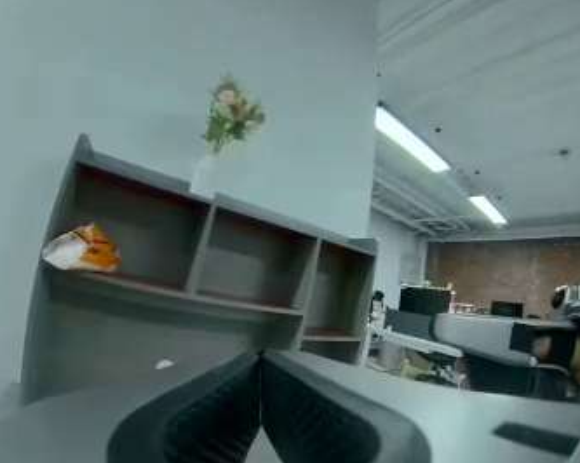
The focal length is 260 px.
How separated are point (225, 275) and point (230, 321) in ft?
0.43

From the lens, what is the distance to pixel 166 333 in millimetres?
615

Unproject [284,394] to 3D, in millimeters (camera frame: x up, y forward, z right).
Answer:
(-63, 93, -1)

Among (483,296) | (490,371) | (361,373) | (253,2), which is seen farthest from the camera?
(483,296)

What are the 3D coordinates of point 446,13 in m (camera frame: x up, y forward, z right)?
(1.452, 1.332, 1.104)

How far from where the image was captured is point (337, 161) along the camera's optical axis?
982mm

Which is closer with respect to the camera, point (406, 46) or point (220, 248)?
point (220, 248)

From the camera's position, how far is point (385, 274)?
15.705ft

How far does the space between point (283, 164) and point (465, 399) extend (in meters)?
0.83

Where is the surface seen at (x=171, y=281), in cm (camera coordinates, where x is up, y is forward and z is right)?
(-13.1, 62.8, -30.1)

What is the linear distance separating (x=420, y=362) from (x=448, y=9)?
3945 mm

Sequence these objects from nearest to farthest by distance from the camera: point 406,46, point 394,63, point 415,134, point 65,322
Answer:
point 65,322 < point 406,46 < point 394,63 < point 415,134

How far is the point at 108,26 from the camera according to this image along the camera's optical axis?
1.779 ft

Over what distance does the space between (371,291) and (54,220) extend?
880 mm

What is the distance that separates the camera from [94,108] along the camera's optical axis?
536mm

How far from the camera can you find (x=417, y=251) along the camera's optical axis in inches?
211.23

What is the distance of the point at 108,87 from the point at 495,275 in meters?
6.16

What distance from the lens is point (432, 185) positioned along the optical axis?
3828mm

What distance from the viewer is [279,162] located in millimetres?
838

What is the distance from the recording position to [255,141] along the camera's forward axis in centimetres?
79.2

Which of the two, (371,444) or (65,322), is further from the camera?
(65,322)

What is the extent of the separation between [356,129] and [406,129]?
1283 mm

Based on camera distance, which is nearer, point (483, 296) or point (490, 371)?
point (490, 371)
